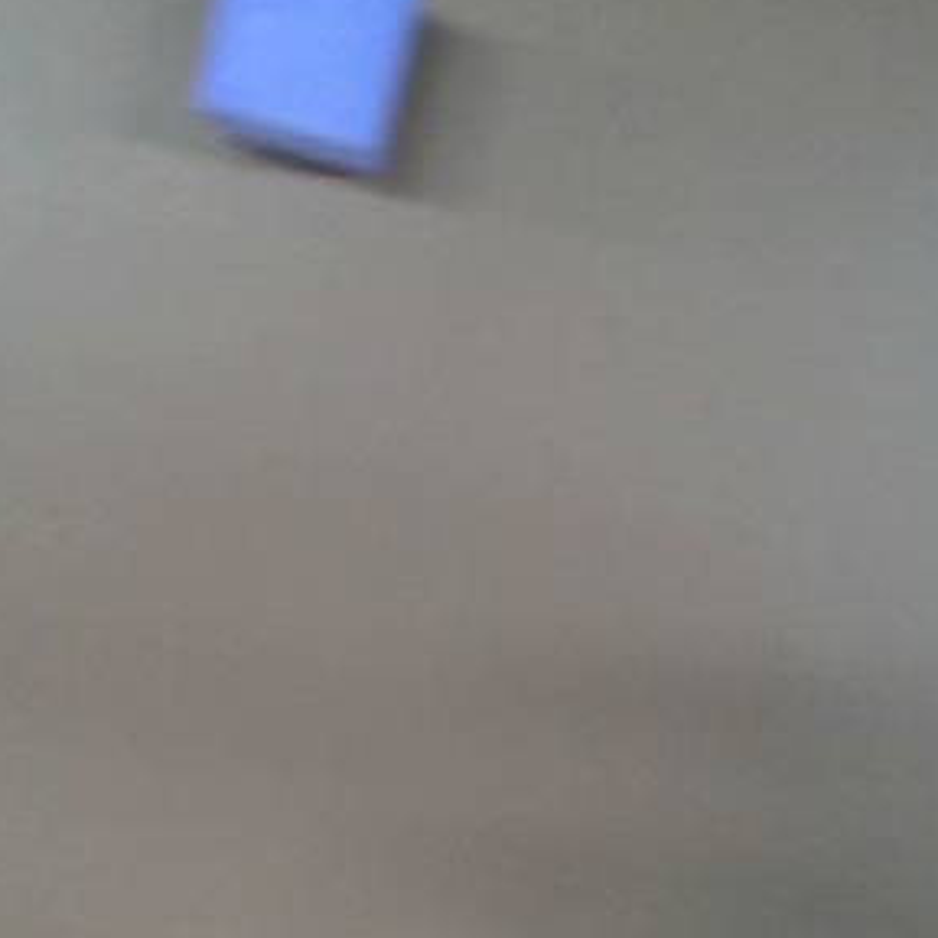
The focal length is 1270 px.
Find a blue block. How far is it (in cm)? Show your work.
Location: (314, 24)
Endpoints: (208, 19), (408, 66)
Apparent span = √((408 − 208)² + (66 − 19)²) = 205 px
True span ≈ 6.6 cm
Depth = focal length × true span ÷ apparent span = 1270 × 6.6 ÷ 205 = 40.9 cm
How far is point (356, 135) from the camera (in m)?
0.41
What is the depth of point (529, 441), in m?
0.48
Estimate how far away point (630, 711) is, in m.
0.50
